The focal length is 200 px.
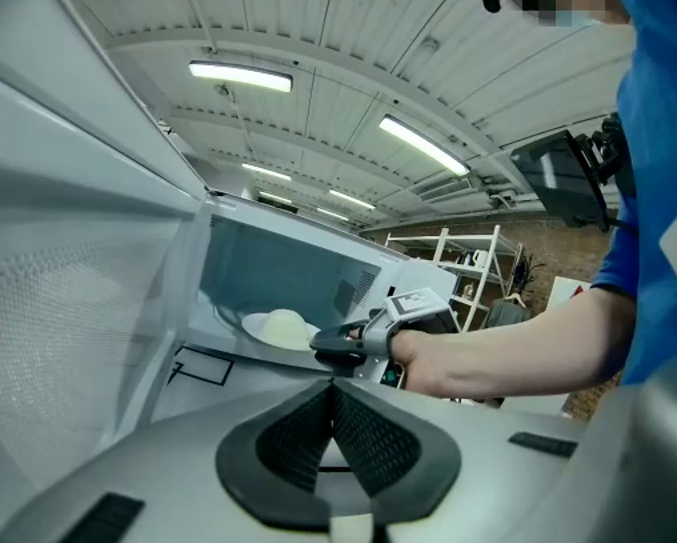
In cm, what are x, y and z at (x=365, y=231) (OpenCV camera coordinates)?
(67.1, -98.3, 488.8)

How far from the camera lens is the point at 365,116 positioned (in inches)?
92.47

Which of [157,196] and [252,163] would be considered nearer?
[157,196]

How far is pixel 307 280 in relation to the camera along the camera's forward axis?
55.6 cm

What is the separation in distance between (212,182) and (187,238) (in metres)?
5.312

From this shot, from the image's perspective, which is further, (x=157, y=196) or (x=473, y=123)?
(x=473, y=123)

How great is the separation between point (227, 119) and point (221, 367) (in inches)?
169.15

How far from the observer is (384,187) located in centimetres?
413.8

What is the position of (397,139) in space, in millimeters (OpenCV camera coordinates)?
(879, -1945, 2645)

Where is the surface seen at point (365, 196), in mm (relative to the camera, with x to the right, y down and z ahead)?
(655, -1782, 4659)

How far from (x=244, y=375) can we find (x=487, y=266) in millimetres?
2623

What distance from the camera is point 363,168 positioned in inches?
142.40

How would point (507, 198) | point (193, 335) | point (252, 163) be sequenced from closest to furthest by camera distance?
1. point (193, 335)
2. point (507, 198)
3. point (252, 163)

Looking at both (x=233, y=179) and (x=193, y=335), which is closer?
(x=193, y=335)

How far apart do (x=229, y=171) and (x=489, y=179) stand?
5298 millimetres

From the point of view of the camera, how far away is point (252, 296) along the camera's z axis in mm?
512

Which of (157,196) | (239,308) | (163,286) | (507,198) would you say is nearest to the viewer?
(157,196)

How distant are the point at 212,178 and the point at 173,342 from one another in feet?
17.703

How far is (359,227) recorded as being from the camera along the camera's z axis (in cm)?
489.6

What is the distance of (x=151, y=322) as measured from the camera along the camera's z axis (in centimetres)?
15.1

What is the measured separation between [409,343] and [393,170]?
13.495 feet

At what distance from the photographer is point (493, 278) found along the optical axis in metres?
2.266

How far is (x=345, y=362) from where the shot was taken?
0.868 ft
